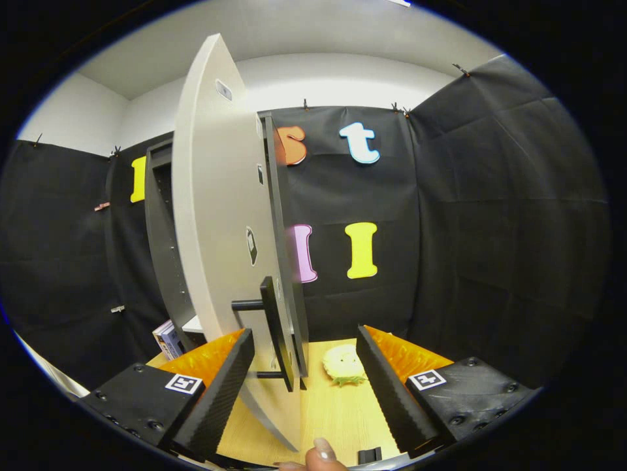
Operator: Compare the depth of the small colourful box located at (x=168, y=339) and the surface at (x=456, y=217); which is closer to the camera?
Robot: The nearer one is the small colourful box located at (x=168, y=339).
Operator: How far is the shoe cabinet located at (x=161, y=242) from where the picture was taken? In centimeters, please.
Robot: The camera is 50.3 cm from the shoe cabinet located at (x=161, y=242).
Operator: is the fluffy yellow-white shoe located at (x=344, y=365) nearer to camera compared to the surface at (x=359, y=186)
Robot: yes
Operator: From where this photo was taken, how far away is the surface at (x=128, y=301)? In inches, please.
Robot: It's 32.3 in away.
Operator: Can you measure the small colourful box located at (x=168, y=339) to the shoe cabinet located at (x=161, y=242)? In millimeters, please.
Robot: My estimate is 432 mm.
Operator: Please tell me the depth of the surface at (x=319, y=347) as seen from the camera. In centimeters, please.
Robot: 82.3 cm.
